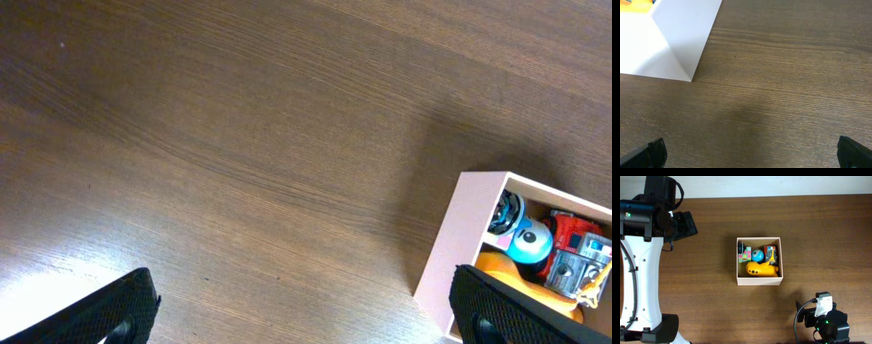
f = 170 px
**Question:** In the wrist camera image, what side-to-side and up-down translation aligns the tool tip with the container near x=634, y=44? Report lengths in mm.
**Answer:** 117 to the left and 38 up

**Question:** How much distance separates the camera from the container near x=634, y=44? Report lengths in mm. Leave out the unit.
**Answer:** 173

